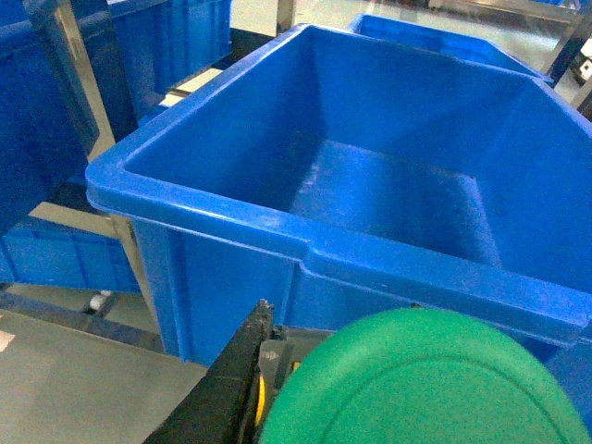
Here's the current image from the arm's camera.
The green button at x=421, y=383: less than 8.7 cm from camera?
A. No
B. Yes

B

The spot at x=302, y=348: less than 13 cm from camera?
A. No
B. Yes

B

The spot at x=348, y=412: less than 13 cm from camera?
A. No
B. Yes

B

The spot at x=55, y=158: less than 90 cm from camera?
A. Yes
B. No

A

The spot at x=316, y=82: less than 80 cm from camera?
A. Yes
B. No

A

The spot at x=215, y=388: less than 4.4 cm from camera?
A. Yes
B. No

B

